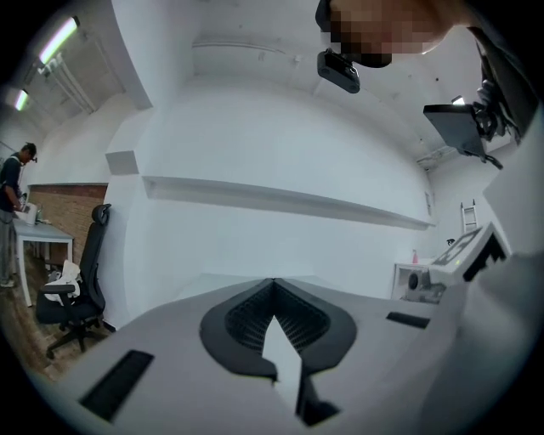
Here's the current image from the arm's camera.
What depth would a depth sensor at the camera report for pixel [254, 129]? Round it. The depth of pixel [254, 129] is 1.09 m.
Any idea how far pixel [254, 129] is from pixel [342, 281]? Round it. Going straight from pixel [254, 129] to pixel [342, 281] covers 1.86 m.
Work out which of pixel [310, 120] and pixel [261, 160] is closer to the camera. Of pixel [310, 120] and pixel [261, 160], the lower depth value goes to pixel [261, 160].
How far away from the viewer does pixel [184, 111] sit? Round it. The distance between the lens and pixel [184, 111] is 0.95 m.
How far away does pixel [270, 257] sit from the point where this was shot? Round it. Measured from the camera, pixel [270, 257] is 1.13 m away.
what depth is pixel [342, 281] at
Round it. The z-distance from the camera to pixel [342, 281] is 1.26 m.
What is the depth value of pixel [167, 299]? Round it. The estimated depth of pixel [167, 299] from the camera is 0.84 m.
